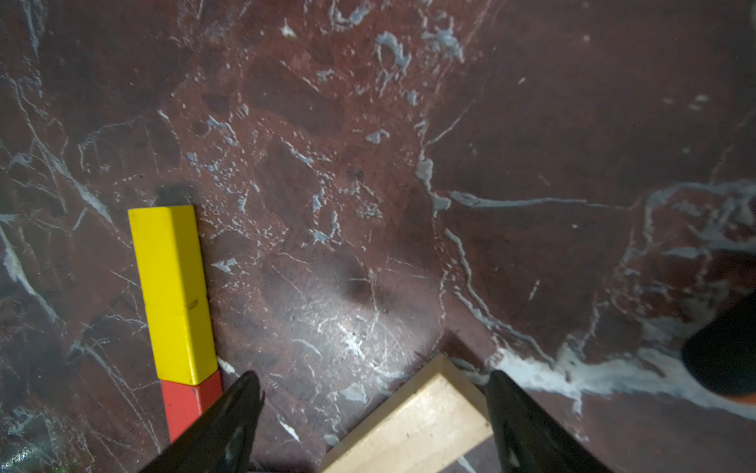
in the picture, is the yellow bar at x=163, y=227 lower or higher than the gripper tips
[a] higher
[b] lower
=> [a]
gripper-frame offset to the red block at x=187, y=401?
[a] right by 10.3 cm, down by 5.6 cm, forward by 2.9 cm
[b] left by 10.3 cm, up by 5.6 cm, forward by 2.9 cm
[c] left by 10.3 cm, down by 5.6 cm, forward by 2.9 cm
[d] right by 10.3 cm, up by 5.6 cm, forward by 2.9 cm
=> [c]
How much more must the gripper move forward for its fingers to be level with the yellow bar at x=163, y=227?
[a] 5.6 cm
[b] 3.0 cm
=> [a]
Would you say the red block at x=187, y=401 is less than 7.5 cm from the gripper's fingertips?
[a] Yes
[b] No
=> [b]
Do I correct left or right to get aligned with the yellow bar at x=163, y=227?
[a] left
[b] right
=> [a]
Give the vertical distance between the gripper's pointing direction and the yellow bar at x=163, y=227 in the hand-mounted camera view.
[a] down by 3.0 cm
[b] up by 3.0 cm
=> [b]
